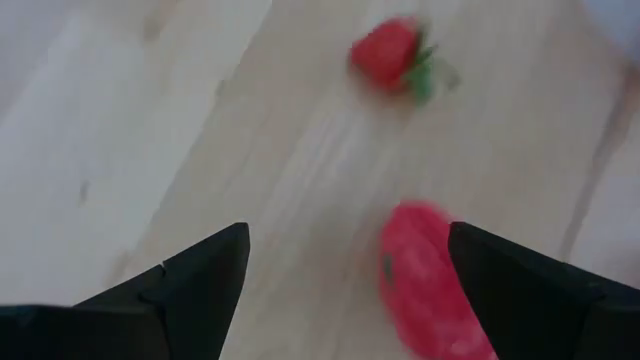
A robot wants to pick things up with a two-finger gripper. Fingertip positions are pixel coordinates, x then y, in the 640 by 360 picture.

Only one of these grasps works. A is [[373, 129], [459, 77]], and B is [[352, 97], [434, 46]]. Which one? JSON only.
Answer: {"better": "B", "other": "slips"}

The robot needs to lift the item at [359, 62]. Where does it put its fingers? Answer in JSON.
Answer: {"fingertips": [[350, 93], [433, 48]]}

